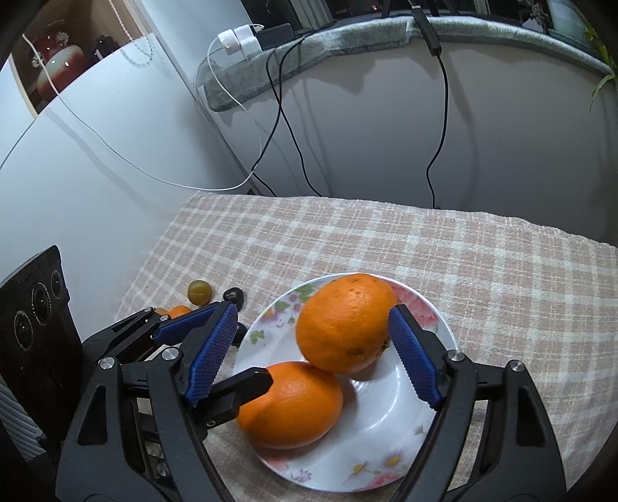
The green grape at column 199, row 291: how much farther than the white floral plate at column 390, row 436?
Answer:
Approximately 5.8 in.
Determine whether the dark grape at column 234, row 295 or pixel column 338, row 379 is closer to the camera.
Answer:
Pixel column 338, row 379.
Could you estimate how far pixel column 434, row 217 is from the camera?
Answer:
Approximately 9.3 in.
